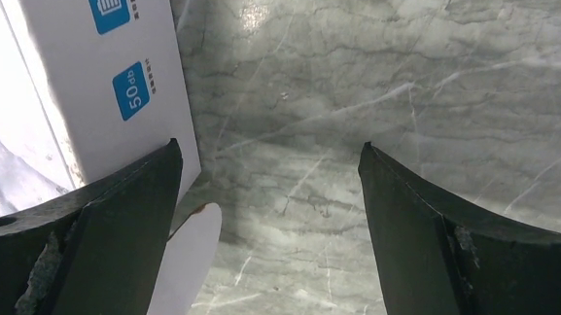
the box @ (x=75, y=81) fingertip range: 2.9 inches.
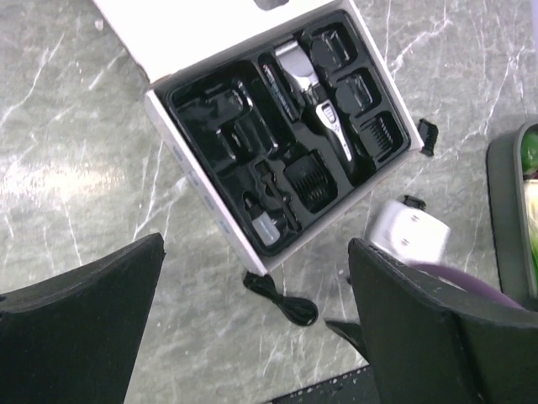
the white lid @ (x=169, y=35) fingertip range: 9.6 inches.
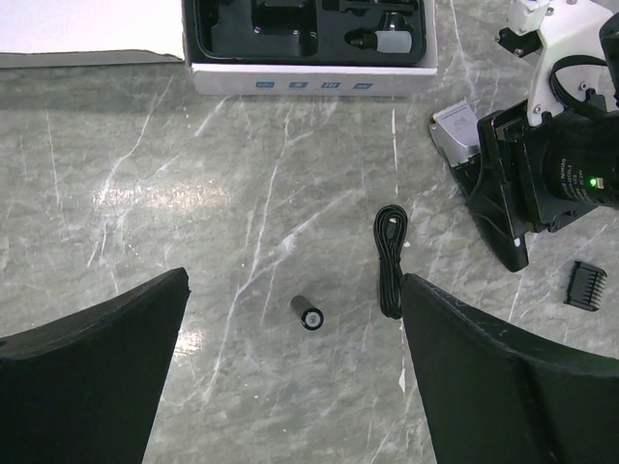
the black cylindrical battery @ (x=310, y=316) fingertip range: 6.2 inches.
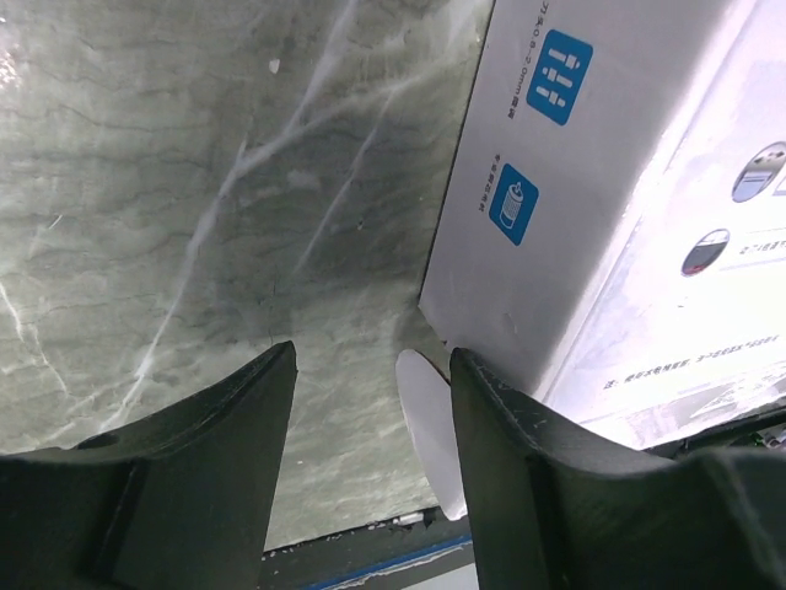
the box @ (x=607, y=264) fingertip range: 3.0 inches.
